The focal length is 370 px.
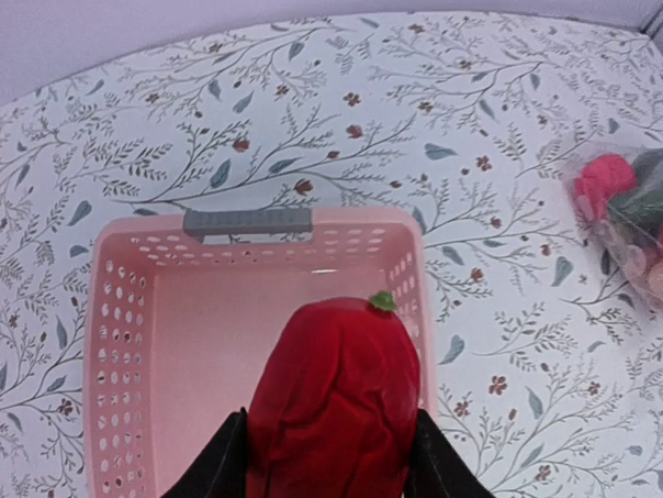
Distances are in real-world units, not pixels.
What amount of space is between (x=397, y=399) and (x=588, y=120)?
0.442 metres

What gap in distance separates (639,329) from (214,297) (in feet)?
1.324

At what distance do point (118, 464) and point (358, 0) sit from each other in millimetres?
520

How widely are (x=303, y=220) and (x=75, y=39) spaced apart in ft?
1.245

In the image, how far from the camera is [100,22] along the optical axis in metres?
0.315

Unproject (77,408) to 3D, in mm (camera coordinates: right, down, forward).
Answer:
(-220, 141, 254)

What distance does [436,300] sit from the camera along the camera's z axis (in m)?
0.291

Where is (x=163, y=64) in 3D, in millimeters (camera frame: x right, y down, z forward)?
(-193, -211, 364)

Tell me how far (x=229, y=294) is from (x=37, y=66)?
39.3 centimetres

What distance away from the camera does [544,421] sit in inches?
10.24

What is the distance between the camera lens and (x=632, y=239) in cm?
23.8

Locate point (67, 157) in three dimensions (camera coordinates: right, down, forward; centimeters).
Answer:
(-28.5, -9.7, 32.7)

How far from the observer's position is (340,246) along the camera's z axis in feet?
0.837

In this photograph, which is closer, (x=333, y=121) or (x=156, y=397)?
(x=156, y=397)

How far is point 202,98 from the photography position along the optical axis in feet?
1.141

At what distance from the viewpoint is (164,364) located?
267 millimetres

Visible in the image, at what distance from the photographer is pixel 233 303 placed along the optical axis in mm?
283

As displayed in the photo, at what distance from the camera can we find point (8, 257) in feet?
0.957

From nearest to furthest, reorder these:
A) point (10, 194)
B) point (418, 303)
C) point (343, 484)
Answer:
point (343, 484) < point (418, 303) < point (10, 194)

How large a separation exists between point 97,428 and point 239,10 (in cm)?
43.3

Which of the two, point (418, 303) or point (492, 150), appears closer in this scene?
point (418, 303)

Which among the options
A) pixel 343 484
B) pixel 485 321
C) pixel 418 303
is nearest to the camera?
pixel 343 484

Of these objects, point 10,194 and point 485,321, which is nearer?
point 485,321
